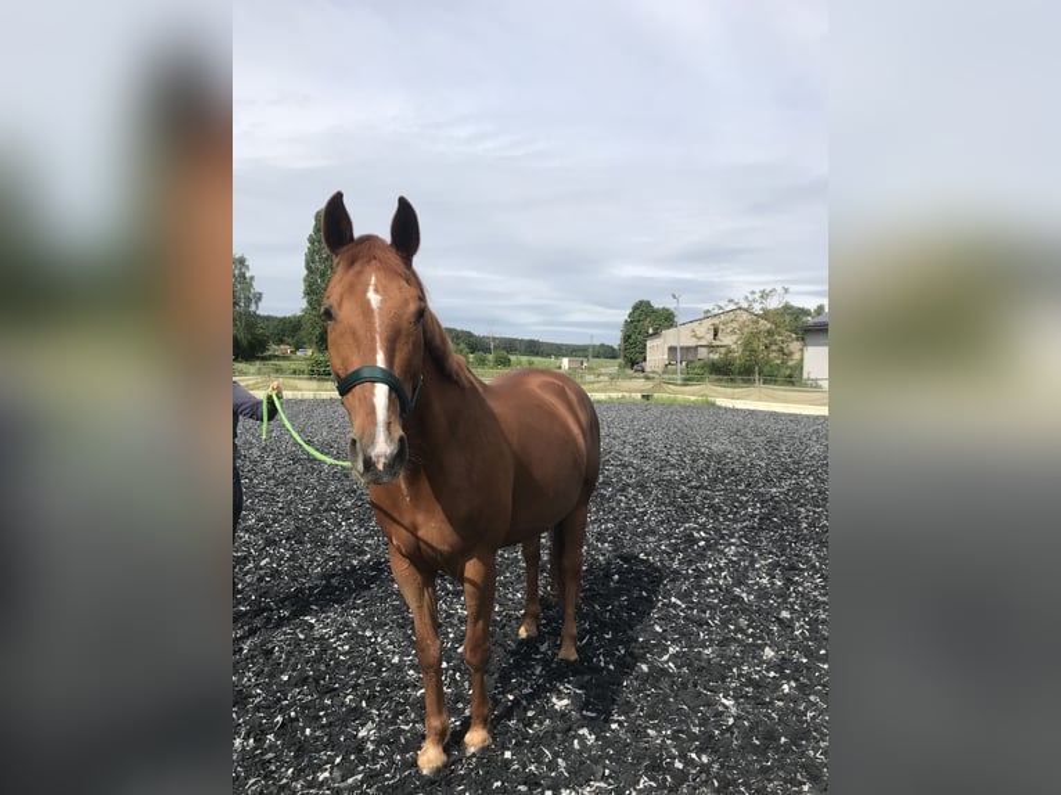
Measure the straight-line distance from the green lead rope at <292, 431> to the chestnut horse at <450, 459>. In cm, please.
Around 94.2cm.
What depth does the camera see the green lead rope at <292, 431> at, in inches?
Around 96.8in.
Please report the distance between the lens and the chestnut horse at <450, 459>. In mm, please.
The chestnut horse at <450, 459> sits about 1833mm away.
